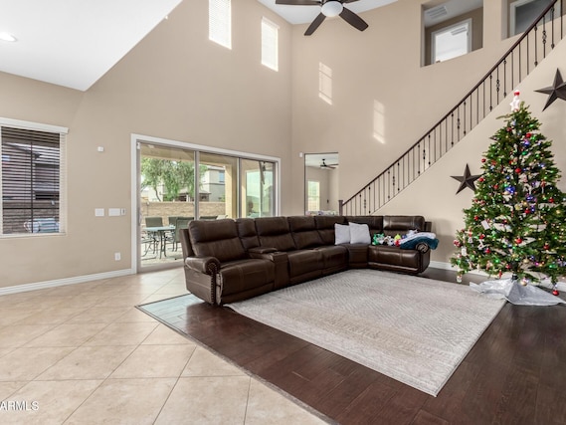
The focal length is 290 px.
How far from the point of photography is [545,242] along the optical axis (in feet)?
11.0

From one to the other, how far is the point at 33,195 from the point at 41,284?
1294 mm

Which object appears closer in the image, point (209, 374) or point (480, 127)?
point (209, 374)

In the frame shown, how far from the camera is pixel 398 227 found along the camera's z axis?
216 inches

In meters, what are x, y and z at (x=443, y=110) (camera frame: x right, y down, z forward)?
(3.48, -2.20, 6.23)

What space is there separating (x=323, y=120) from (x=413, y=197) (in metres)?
3.39

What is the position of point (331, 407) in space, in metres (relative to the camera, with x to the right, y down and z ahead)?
(0.29, 1.14, 1.69)

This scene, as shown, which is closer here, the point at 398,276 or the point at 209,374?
the point at 209,374

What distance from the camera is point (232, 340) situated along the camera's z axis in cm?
257

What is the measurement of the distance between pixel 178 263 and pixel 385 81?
6.31m

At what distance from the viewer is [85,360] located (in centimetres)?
227

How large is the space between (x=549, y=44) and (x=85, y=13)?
23.0 feet

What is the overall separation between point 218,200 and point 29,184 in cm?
322

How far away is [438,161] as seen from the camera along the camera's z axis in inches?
211

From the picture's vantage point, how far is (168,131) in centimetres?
558

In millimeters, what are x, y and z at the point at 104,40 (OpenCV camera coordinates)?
(-1985, -1921, 3258)

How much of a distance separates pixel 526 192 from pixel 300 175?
5.36 meters

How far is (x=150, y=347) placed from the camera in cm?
247

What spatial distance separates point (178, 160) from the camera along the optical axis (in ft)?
19.1

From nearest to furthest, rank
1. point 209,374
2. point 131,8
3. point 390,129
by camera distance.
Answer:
1. point 209,374
2. point 131,8
3. point 390,129

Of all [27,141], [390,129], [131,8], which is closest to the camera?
[131,8]

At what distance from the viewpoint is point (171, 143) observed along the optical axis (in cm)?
561

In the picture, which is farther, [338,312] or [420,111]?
[420,111]
